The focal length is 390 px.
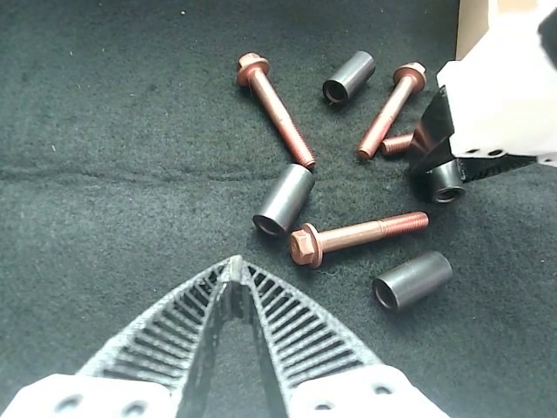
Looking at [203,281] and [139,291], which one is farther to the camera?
[139,291]

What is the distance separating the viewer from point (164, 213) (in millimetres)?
178

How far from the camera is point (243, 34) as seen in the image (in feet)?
0.774

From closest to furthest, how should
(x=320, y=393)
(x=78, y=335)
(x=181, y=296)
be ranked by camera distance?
(x=320, y=393)
(x=181, y=296)
(x=78, y=335)

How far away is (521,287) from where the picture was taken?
19.7 cm

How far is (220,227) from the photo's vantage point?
0.179 m

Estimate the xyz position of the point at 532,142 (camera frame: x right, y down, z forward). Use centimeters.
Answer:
(9.3, -2.2, 14.1)

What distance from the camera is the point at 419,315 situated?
17.9 cm

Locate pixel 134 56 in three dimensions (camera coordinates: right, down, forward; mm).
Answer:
(-73, -79, 214)

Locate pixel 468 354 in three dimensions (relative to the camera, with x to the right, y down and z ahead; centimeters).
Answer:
(8.8, 6.7, 17.6)

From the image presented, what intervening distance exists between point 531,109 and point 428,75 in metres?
0.133

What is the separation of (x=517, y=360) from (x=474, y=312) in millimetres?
27

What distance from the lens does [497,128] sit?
0.139 m

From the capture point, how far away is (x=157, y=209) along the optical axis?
17.8 centimetres

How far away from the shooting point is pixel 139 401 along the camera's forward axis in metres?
0.071

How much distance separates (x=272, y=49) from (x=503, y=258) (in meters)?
0.171

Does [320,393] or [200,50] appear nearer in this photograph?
[320,393]

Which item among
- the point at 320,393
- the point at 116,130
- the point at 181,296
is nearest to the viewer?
the point at 320,393

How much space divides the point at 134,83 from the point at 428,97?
171 millimetres

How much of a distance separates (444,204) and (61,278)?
7.27 inches

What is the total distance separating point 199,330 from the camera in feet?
0.312

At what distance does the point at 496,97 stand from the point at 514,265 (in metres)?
0.110
